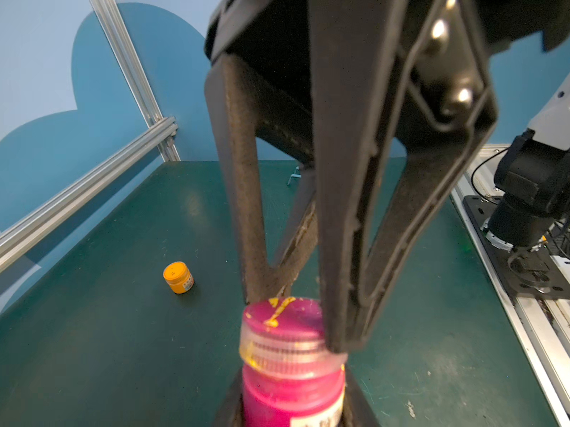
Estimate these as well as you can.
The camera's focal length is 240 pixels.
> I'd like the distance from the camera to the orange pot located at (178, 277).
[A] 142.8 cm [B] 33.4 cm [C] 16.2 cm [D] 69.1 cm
B
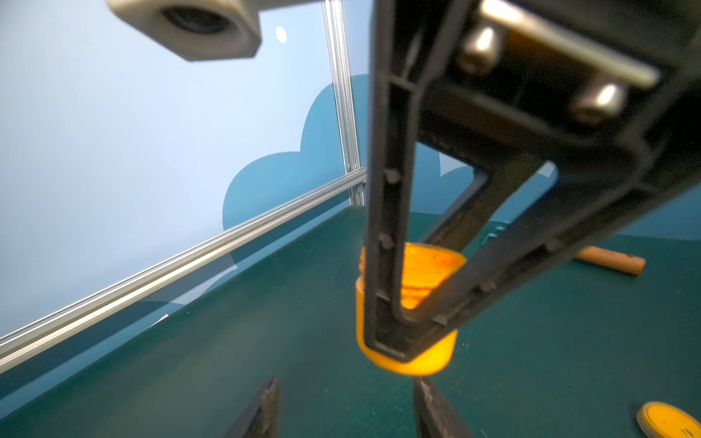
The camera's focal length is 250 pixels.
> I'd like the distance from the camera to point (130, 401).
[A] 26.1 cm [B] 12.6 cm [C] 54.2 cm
A
